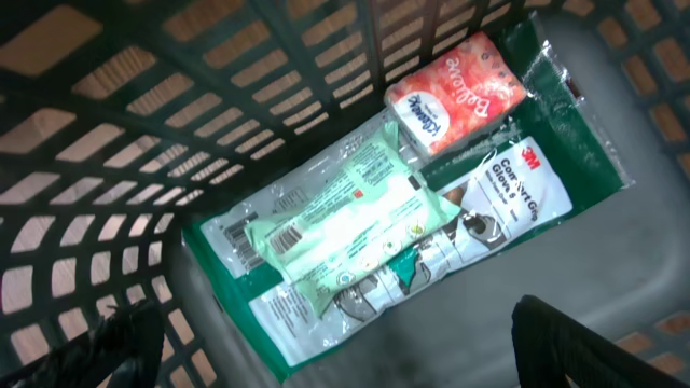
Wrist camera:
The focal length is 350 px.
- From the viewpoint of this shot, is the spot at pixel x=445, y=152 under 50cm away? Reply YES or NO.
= YES.
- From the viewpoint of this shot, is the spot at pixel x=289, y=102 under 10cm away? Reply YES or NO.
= NO.
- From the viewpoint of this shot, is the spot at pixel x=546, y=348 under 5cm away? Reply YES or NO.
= NO.
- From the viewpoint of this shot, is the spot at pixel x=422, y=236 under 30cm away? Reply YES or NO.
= YES.
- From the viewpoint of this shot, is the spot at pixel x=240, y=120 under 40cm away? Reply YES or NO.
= YES.
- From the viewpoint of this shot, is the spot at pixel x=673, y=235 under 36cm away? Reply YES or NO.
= YES.
